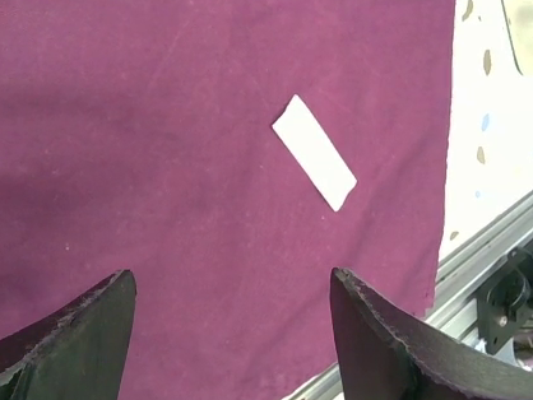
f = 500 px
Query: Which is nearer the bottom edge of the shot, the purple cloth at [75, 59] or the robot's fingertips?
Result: The robot's fingertips
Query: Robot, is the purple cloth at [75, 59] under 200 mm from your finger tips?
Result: Yes
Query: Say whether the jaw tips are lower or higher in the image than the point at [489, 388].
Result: Higher
